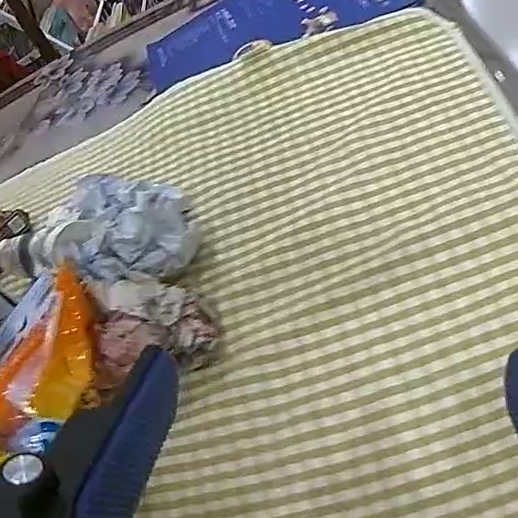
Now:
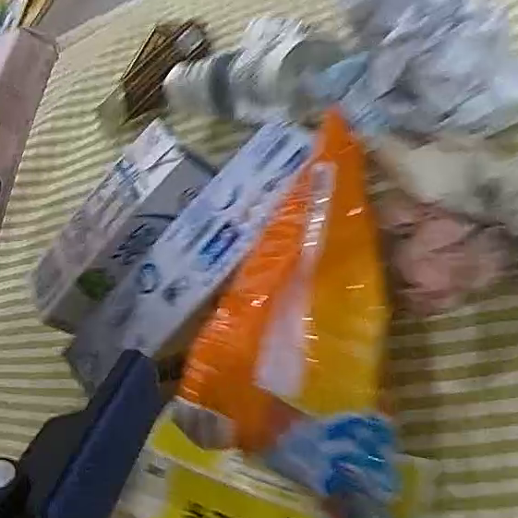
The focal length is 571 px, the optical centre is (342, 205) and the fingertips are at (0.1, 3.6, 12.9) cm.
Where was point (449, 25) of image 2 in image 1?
[125, 208]
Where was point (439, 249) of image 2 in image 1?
[119, 335]
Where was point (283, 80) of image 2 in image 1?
[58, 250]
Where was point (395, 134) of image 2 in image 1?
[106, 276]
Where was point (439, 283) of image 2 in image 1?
[119, 355]
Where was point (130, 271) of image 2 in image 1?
out of view
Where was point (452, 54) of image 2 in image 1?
[126, 226]
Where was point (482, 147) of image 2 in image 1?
[155, 279]
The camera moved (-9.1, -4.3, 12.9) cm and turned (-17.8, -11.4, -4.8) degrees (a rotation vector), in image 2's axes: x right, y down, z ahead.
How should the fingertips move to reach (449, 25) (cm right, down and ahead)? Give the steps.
In image 1: (125, 208)
Lens distortion: too large to triangulate
Depth by eye ≈ 18.0 cm
Right of the camera ≈ 3.5 cm
Down from the camera ≈ -6.0 cm
From the fingertips = (right, down, depth) − fingertips = (3.5, -6.0, 18.0) − (0.1, 3.6, 12.9) = (3.4, -9.6, 5.1) cm
Is that point where the fingertips would close? no
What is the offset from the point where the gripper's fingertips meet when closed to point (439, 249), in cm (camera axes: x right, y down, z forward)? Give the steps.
In image 1: (119, 335)
Lens distortion: too large to triangulate
Depth by eye ≈ 17.5 cm
Right of the camera = (x − centre x) × depth ÷ focal length = (439 − 342) × 17.5 ÷ 571 = 3.0 cm
Down from the camera = (y − centre y) × depth ÷ focal length = (249 − 205) × 17.5 ÷ 571 = 1.3 cm
From the fingertips = (right, down, depth) − fingertips = (3.0, 1.3, 17.5) − (0.1, 3.6, 12.9) = (2.9, -2.3, 4.6) cm
Is that point where the fingertips would close? no
